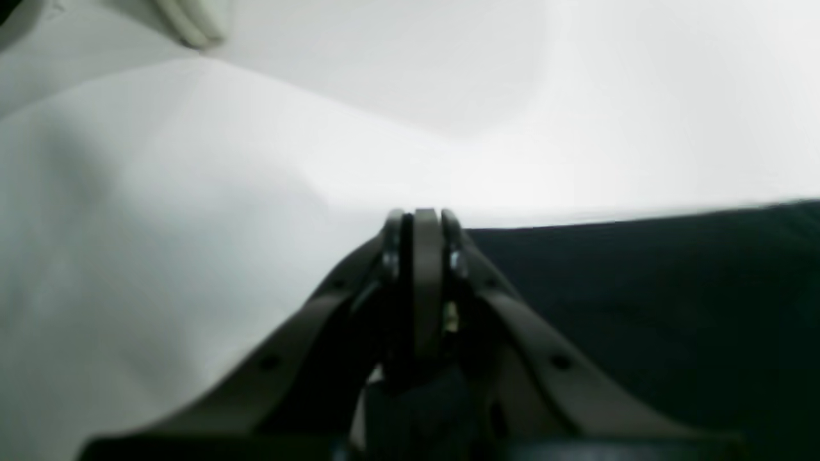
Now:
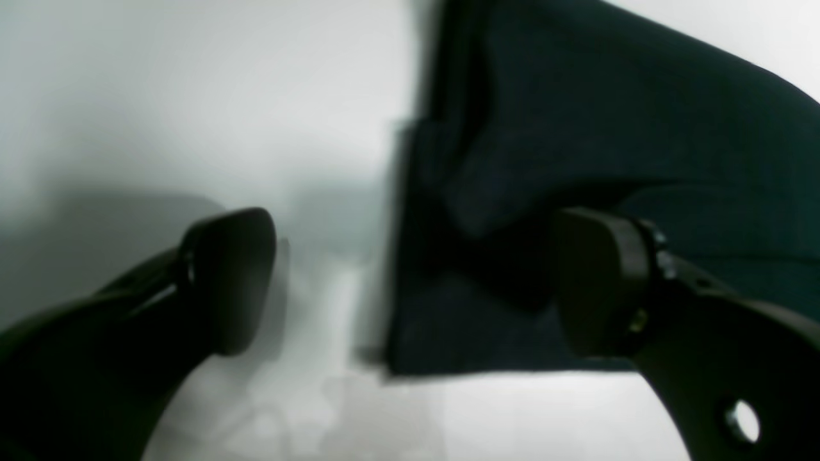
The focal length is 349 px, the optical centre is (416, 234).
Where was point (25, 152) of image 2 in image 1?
out of view
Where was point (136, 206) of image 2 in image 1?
out of view
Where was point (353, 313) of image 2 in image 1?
out of view
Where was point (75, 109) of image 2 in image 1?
out of view
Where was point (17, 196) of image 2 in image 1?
out of view
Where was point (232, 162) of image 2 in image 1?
out of view
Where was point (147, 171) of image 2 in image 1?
out of view
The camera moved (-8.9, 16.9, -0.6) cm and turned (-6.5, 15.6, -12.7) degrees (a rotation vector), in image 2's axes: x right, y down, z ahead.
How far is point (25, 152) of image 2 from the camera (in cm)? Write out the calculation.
In image 1: out of view, so can't triangulate
Estimated depth: about 12.2 cm
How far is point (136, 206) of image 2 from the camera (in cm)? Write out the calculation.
In image 1: out of view, so can't triangulate
Estimated depth: about 13.0 cm
